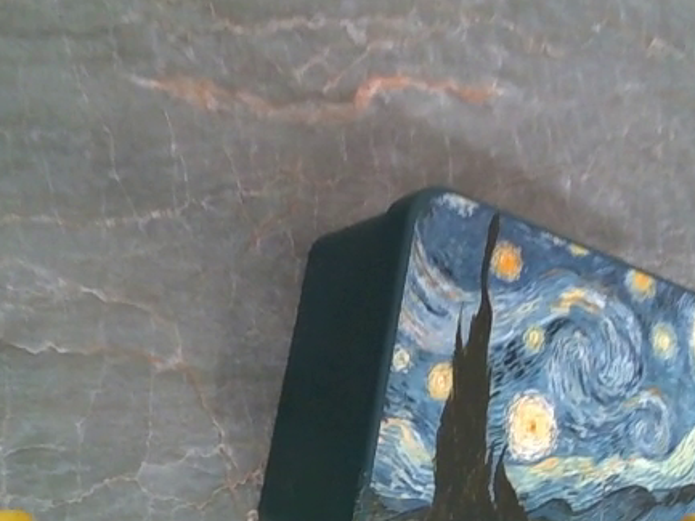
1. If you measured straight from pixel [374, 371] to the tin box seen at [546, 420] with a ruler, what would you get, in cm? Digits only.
6.7
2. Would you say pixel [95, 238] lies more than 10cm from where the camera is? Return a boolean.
true
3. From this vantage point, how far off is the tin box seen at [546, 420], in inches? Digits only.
8.2
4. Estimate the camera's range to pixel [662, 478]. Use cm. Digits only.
23.2
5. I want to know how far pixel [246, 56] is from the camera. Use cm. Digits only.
25.6
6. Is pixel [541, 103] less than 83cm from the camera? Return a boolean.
true
